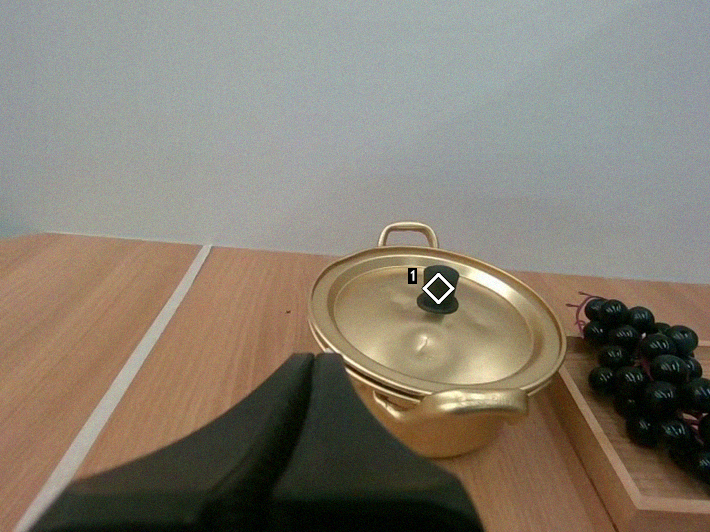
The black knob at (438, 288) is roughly 2.0 cm across.
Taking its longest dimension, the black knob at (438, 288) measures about 3.1 cm.
